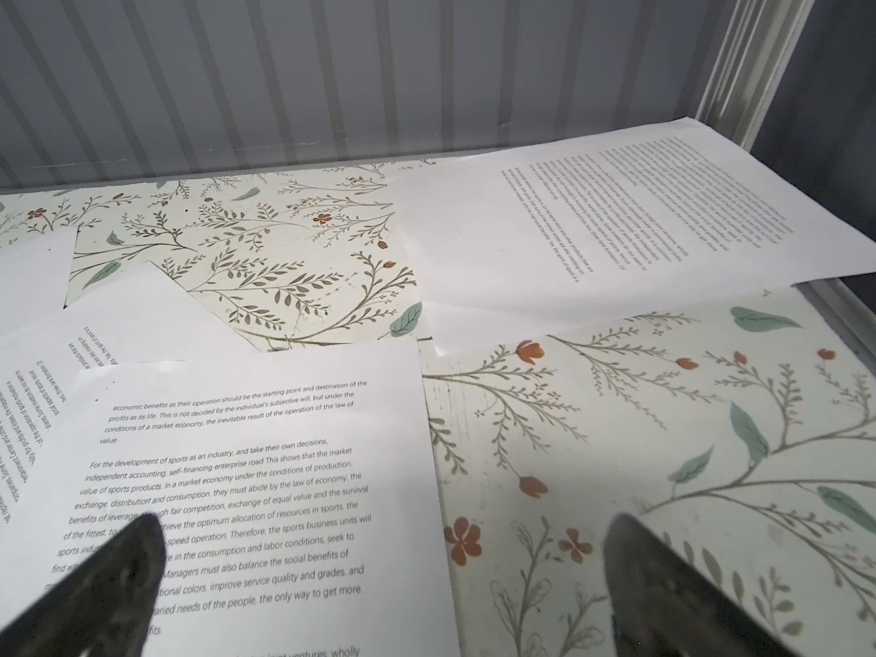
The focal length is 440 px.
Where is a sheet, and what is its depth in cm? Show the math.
Pixel: (559, 236)
Edges: (413, 265), (796, 189)
Span in the image = √((796 - 413)² + (265 - 189)²) = 390 px
True span ≈ 29.4 cm
Depth = focal length × true span / span in the image = 440 × 29.4 / 390 = 33.2 cm
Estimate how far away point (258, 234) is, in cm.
36.9
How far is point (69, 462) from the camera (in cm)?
23.7
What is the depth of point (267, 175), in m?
0.439
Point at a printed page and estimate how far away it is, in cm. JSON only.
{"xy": [275, 454], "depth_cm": 22.7}
